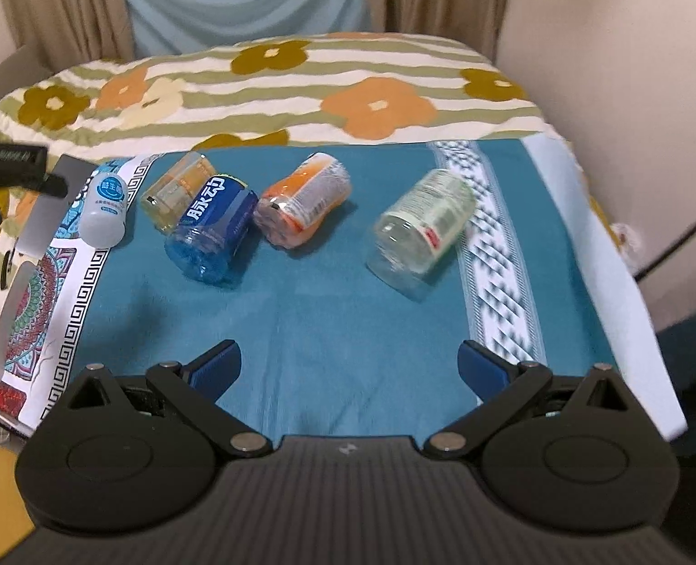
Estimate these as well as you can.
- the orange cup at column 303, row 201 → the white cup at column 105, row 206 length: 0.233 m
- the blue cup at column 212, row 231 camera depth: 0.273 m
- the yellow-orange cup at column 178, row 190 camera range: 0.308 m
